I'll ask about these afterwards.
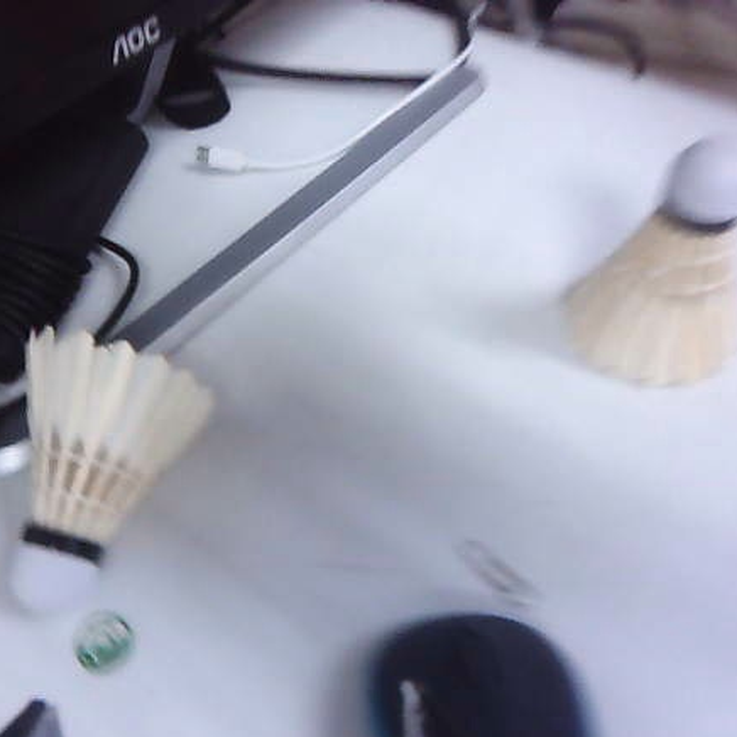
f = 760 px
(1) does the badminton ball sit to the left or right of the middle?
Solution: right
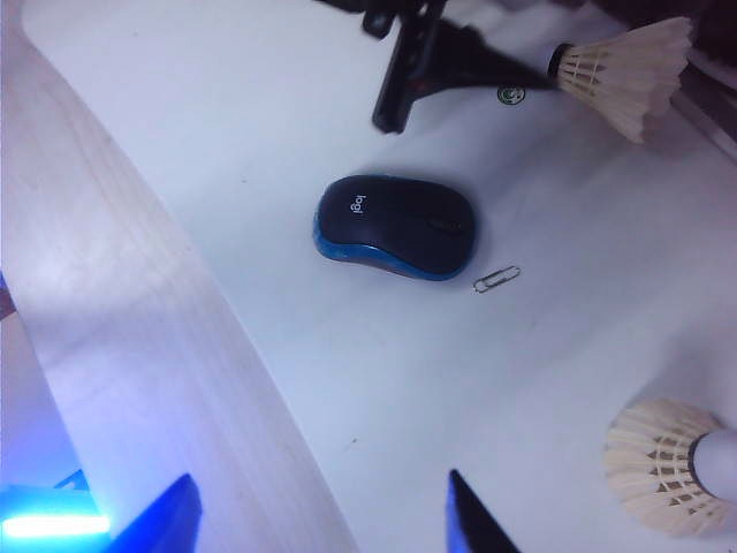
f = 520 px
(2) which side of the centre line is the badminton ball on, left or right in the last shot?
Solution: right
